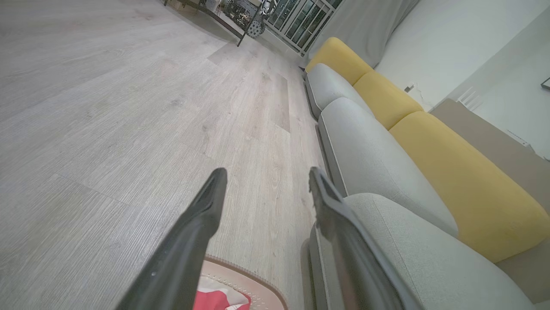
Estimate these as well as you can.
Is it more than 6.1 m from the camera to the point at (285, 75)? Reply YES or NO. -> NO
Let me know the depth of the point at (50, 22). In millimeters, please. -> 818 mm
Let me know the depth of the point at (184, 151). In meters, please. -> 0.777 m
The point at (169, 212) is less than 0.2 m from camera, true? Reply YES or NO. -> NO
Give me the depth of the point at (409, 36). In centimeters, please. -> 291.8 cm
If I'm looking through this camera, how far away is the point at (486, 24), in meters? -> 1.951 m
